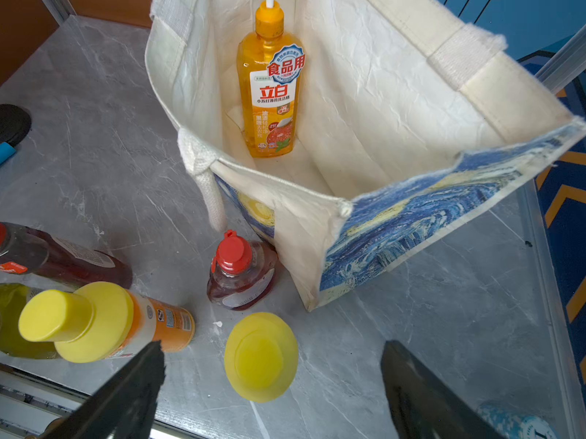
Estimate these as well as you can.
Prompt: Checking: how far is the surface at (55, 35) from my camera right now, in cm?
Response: Depth: 58.0 centimeters.

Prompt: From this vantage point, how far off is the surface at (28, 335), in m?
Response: Approximately 0.131 meters.

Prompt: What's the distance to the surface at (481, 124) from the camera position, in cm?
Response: 19.0 centimeters, roughly.

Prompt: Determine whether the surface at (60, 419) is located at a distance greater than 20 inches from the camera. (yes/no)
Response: No.

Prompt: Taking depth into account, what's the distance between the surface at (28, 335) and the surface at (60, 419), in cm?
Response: About 28.6 centimeters apart.

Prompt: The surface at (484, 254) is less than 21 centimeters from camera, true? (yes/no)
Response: No.

